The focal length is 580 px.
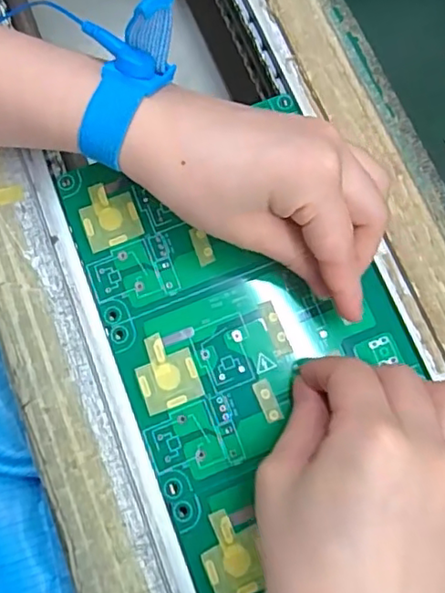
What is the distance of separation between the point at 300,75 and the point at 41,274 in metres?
0.172

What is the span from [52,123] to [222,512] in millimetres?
195

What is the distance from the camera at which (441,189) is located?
0.966 ft

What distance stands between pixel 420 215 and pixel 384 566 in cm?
16.0

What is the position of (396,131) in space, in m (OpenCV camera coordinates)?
(0.090, -0.087, 0.296)

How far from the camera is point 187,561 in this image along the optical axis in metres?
0.285

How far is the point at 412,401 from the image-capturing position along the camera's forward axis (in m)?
0.241

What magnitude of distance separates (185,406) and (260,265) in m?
0.078

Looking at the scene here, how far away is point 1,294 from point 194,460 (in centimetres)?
12.1

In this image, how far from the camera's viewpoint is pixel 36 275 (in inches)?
11.09

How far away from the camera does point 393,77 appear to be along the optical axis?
305 mm

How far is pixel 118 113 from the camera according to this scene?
0.740 feet

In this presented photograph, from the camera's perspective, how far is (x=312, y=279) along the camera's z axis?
0.872ft

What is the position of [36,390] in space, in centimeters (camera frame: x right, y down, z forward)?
(-8.7, 4.1, 27.8)

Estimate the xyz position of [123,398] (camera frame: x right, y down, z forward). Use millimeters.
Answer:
(-48, 45, 286)

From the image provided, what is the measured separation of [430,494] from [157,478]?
124 millimetres

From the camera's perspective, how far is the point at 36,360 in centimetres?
27.9

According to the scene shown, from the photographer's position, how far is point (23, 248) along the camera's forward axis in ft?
0.925
